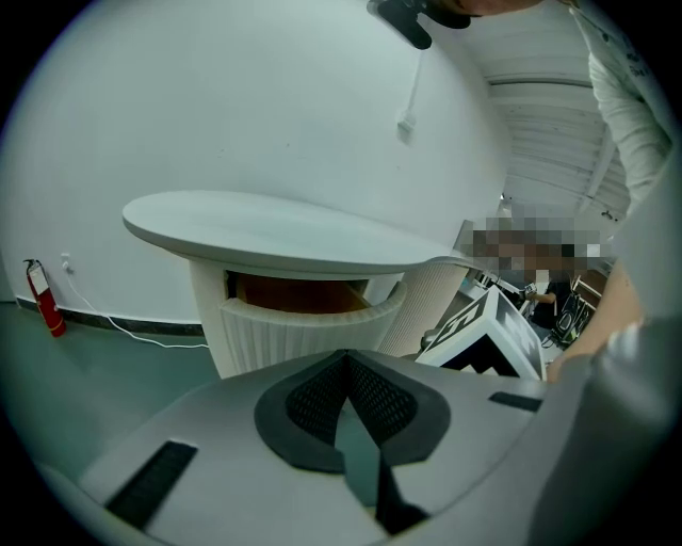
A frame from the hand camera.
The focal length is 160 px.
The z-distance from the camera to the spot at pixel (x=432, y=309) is 69.3 cm.
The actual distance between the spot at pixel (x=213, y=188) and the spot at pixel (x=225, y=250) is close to 64.0 cm.
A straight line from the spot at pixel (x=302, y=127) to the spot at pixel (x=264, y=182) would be 26.3 cm long.
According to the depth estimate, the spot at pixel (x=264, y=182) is 53.3 cm from the camera.
